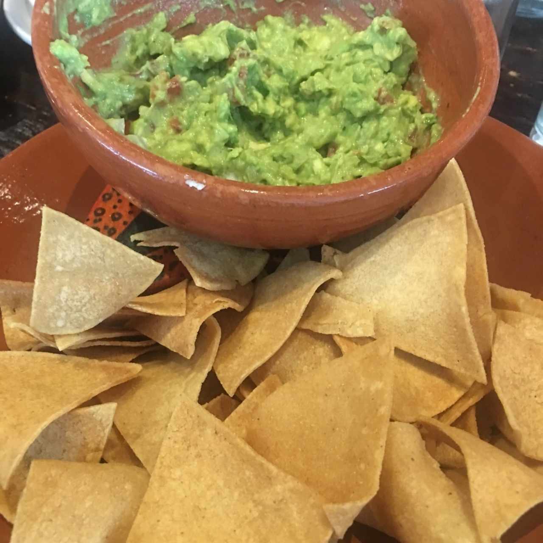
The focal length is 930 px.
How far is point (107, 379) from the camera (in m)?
0.301
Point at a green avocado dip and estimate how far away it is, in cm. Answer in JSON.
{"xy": [267, 97], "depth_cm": 31.8}
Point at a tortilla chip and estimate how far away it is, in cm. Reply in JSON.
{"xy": [329, 429], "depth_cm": 29.2}
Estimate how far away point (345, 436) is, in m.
0.288
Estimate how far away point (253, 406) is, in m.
0.308
